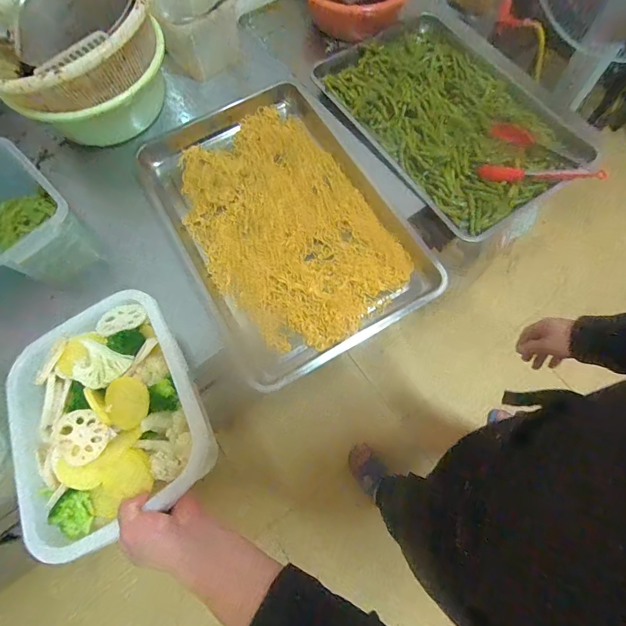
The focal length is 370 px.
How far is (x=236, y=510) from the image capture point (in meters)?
1.202

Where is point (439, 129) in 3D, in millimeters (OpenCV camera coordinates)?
(282, -410, 818)

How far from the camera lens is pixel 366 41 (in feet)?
3.000

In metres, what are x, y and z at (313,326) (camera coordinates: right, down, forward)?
(0.001, 0.024, 0.650)

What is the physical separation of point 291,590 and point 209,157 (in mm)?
760

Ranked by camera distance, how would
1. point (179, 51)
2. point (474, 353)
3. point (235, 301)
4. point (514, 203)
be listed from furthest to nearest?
point (474, 353)
point (179, 51)
point (514, 203)
point (235, 301)

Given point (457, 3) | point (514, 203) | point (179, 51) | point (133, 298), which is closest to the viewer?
point (133, 298)

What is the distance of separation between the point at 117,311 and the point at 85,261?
0.216 m

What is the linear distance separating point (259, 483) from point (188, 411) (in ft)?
3.083

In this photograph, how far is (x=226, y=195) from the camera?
742 mm

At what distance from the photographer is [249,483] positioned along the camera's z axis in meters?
1.273

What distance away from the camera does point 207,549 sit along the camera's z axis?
0.405 meters

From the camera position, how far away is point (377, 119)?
2.768 feet

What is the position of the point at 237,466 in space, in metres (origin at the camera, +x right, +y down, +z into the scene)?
(-0.265, 0.539, 1.285)

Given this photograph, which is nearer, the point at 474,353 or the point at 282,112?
the point at 282,112

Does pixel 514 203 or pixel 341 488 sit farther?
pixel 341 488

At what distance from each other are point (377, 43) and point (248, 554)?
3.593ft

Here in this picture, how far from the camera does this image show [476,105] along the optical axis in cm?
82.8

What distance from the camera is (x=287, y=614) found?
0.368 meters

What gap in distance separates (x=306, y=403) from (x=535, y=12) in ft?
4.899

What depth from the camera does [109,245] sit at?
0.740 m

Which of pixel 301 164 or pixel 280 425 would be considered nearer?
pixel 301 164

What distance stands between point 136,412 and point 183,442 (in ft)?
0.267
